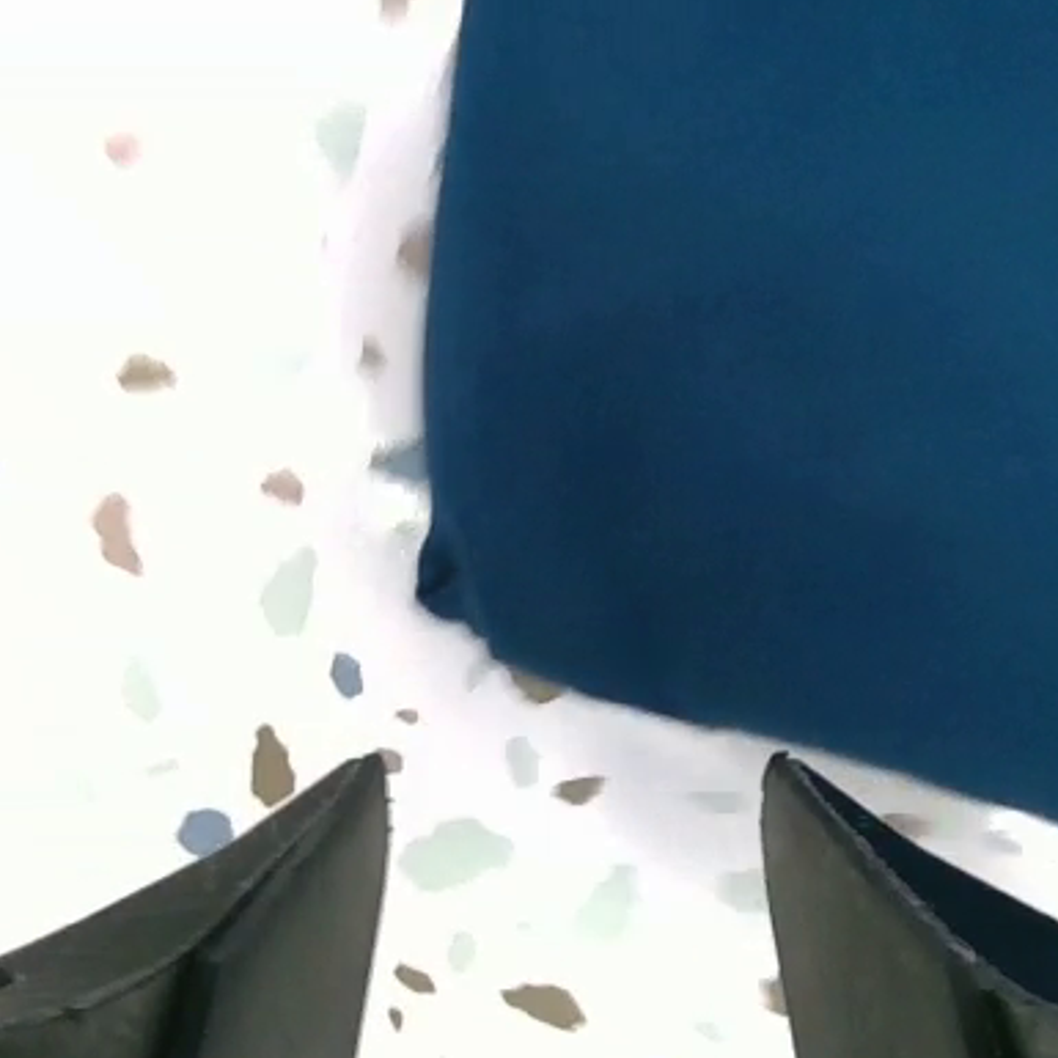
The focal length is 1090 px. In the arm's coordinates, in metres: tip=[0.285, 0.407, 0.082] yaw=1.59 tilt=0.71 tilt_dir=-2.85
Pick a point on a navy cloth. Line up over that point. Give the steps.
Navy cloth: pixel (965, 391)
Going straight down, the gripper lands at: (656, 675)
Error right in the image ≈ 0.054 m
Error up in the image ≈ 0.054 m
Image right, in the arm's axes = (cos(yaw), sin(yaw)) = (cos(1.59), sin(1.59)) = (-0.019, 1.000)
Image up, in the arm's axes = (-sin(yaw), cos(yaw)) = (-1.000, -0.019)
Move = error right × image right + error up × image up = 0.054 × (-0.019, 1.000) + 0.054 × (-1.000, -0.019) = (-0.055, 0.053) m
New position = tip + move = (0.285, 0.407) + (-0.055, 0.053) = (0.230, 0.460) m
Length of the move = √((-0.055)² + 0.053²) = 0.076 m
Lined up before moving (within 0.02 m)? 0.076 ≥ 0.02, so no
